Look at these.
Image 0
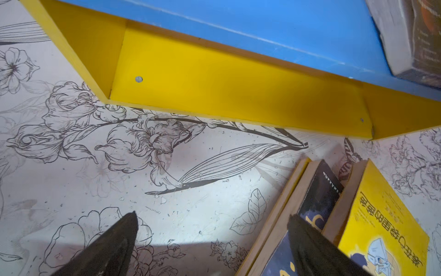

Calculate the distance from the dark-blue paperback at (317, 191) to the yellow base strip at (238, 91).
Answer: 17.8 centimetres.
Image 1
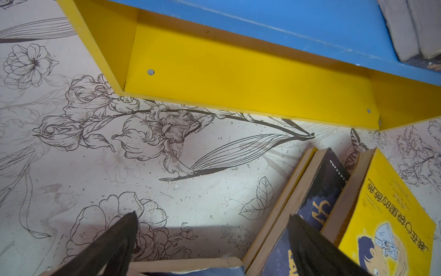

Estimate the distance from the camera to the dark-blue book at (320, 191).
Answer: 21.2 centimetres.
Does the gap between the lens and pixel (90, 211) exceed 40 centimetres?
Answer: No.
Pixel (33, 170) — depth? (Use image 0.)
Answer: 17.1 centimetres.
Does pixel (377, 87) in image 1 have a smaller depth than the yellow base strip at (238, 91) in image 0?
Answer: No.
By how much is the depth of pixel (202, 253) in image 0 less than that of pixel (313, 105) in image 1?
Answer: 9.7 centimetres.
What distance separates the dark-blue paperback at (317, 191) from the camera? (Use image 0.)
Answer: 21.0 centimetres.
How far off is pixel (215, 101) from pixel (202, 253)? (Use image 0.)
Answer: 19.3 centimetres.
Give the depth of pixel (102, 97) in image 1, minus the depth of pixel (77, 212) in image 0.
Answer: 4.4 centimetres.
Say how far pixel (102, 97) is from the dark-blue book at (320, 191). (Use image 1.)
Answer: 32.3 centimetres.
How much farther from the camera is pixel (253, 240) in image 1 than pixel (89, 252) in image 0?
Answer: 14.8 centimetres.
